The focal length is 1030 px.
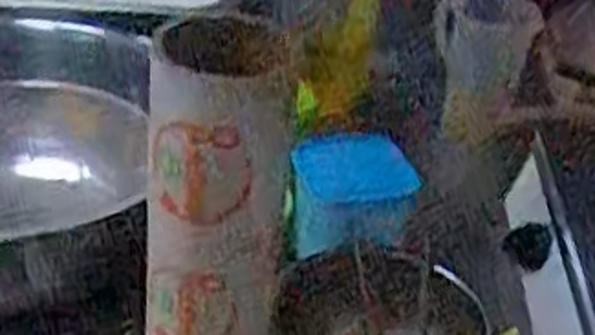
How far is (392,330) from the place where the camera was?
85.7 centimetres

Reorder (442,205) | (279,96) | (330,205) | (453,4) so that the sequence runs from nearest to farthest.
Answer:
(279,96), (453,4), (330,205), (442,205)

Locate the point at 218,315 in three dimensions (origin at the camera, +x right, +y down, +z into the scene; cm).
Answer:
(-5.6, 10.5, 72.4)

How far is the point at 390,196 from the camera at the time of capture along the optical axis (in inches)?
33.68

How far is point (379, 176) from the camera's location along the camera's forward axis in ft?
2.77

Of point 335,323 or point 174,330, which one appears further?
point 335,323

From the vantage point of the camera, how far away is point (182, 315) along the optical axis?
0.73 m

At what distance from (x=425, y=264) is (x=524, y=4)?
0.746ft

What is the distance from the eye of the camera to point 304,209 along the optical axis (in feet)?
2.56

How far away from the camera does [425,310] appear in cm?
85.2

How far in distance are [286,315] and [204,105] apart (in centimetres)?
21.8

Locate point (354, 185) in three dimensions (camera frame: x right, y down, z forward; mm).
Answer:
(45, 15, 821)

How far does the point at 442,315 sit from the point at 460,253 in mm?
56

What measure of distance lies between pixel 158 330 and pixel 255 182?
129 millimetres

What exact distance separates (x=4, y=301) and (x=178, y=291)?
24.7 centimetres

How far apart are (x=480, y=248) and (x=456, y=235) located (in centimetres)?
3.0

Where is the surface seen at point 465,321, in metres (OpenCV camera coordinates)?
(0.143, 0.130, 0.872)

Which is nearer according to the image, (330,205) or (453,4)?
(453,4)

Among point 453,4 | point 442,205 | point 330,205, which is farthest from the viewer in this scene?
point 442,205

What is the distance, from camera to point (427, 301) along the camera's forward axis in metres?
0.85

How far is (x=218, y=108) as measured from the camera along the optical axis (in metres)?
0.62

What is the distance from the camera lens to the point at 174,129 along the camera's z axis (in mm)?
620
